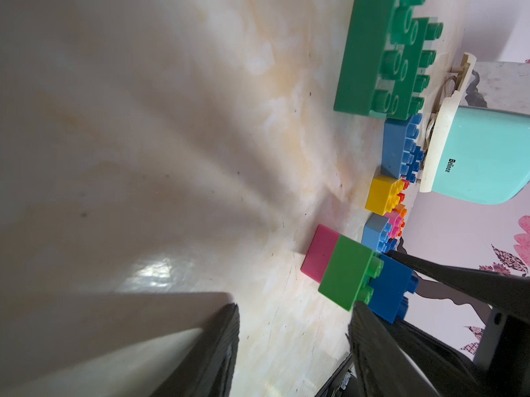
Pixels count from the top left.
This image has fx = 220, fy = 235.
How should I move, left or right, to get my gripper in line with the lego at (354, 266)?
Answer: Right.
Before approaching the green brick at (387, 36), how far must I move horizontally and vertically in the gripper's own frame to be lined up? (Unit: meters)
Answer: Right: 0.042 m / up: 0.100 m.
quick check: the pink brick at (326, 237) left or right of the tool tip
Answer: Right.
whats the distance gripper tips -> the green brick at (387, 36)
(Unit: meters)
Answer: 0.121 m.
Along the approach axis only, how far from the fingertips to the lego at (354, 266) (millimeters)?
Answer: 23 mm.
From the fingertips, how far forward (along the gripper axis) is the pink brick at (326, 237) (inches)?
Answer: 1.8 in.
